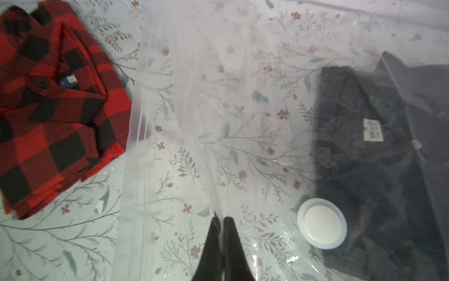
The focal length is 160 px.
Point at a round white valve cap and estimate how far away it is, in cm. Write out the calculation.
Location: (321, 223)
Endpoints: (306, 239), (338, 207)
Size in pixels = sqrt((338 - 306)**2 + (239 - 207)**2) = 45 px
Real size ~ 6.0 cm
Depth = focal length * real size / size in pixels = 160 * 6.0 / 45 = 21.3 cm
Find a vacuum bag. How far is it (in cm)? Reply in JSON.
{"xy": [242, 72], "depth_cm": 27.1}
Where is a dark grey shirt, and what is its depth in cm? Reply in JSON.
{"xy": [376, 158], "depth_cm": 21.3}
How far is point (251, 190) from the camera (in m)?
0.222
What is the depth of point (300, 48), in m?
0.284
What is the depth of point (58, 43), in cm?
25.3
